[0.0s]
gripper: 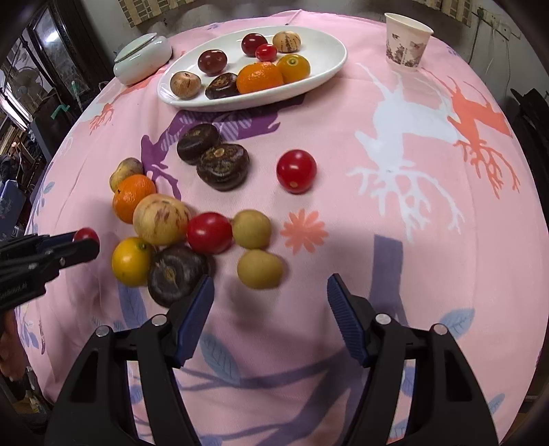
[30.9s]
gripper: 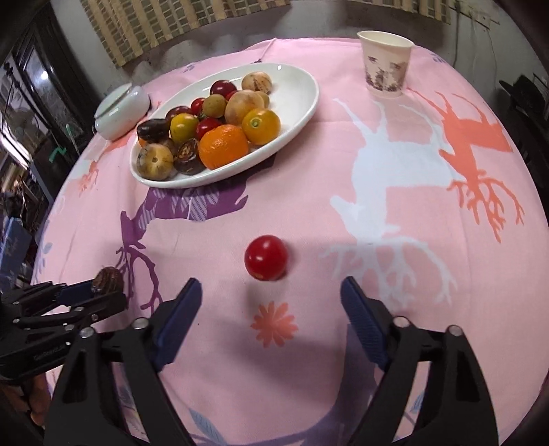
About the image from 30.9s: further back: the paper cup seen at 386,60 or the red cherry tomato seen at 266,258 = paper cup
